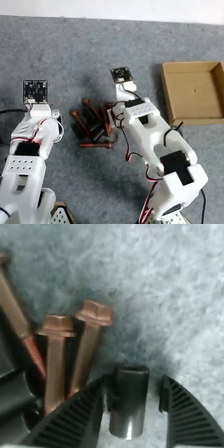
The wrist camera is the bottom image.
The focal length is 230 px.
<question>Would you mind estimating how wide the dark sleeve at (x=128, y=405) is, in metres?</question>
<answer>0.015 metres</answer>
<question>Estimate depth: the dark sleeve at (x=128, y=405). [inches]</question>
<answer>4.2 inches</answer>
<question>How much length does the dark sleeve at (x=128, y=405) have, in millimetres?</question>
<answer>35 millimetres</answer>
